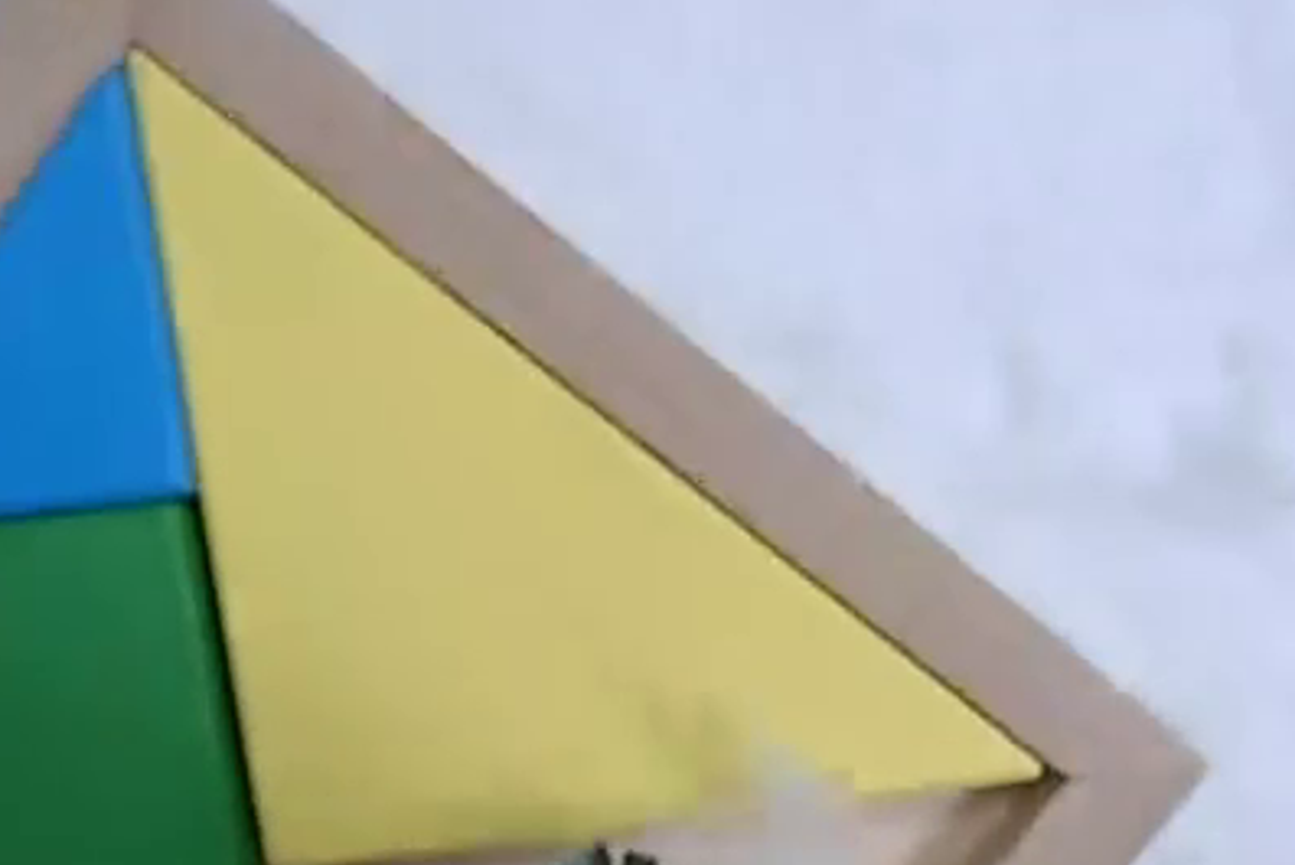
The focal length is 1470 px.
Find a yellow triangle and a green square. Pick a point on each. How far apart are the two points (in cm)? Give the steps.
Yellow triangle: pixel (507, 638), depth ≈ 13.5 cm
Green square: pixel (14, 719), depth ≈ 13.4 cm
Gap in the image plane ≈ 4.5 cm
Depth gap = 13.5 - 13.4 = 0.1 cm
Distance = sqrt(gap in the image plane^2 + depth gap^2) = sqrt(4.5^2 + 0.1^2) = 4.5 cm
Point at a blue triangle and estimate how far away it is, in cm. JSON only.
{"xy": [34, 396], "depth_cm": 12.9}
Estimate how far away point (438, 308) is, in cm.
13.0
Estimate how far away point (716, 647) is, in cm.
13.6
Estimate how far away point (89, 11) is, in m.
0.126
